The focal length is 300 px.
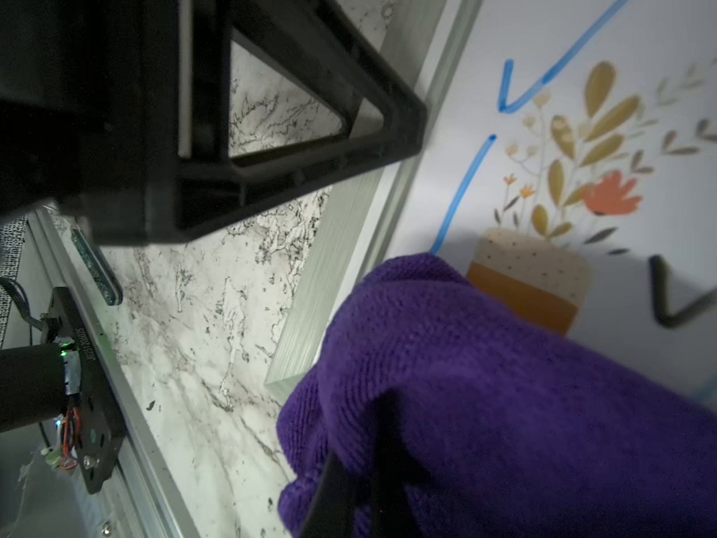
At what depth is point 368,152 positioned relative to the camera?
0.09 metres

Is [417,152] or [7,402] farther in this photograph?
[7,402]

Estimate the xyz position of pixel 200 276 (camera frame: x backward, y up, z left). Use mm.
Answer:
(-183, -4, 95)

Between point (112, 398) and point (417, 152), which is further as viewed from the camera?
point (112, 398)

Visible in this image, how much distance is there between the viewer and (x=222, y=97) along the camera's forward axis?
65 millimetres

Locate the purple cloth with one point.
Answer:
(547, 419)

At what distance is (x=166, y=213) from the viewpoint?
0.06m

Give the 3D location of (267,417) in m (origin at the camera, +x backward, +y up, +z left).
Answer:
(-0.147, -0.067, 0.044)

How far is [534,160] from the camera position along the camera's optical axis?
0.09 metres

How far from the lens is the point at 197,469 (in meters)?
0.18

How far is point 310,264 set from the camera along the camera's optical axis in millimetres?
131

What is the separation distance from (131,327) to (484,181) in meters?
0.26

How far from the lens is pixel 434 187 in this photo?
102 millimetres

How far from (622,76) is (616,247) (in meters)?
0.04

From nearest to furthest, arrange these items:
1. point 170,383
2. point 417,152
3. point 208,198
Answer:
point 208,198
point 417,152
point 170,383

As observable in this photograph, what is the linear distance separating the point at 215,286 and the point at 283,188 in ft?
0.39

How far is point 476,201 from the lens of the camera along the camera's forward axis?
94mm
